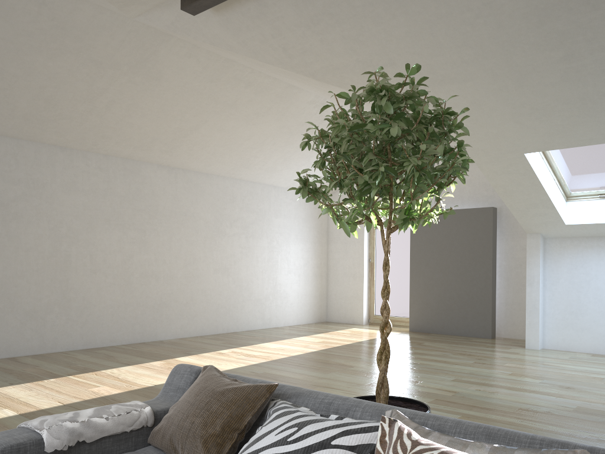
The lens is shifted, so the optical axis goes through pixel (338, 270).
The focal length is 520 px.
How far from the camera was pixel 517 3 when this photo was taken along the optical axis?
13.3 ft

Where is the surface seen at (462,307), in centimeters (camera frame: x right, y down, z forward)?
(217, 64, 923)

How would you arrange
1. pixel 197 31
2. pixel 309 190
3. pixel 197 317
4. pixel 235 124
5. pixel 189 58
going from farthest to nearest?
pixel 197 317, pixel 235 124, pixel 189 58, pixel 197 31, pixel 309 190

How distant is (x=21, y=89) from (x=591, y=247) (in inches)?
295

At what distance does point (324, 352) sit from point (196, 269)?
290 centimetres

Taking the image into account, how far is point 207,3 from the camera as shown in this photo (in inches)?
181

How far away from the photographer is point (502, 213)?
9.11m

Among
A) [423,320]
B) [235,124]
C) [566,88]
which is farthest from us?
[423,320]

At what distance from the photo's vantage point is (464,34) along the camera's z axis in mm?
4490

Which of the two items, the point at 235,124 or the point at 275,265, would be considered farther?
the point at 275,265

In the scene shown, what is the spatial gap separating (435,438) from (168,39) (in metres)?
5.65

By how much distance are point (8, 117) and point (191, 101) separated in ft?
7.03

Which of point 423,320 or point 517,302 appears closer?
point 517,302

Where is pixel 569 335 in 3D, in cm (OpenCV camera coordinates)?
(336, 94, 762)

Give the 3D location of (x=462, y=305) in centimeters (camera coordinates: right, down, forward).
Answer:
(218, 62, 922)

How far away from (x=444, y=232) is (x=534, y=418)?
563 cm

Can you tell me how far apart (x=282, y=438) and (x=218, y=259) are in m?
7.74

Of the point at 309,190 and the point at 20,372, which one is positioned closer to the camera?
the point at 309,190

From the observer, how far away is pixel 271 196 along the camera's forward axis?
10169 millimetres

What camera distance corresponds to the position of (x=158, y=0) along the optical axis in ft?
16.1

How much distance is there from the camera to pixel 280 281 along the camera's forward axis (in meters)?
10.4

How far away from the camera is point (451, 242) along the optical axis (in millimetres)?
9358

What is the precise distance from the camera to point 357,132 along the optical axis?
196 centimetres
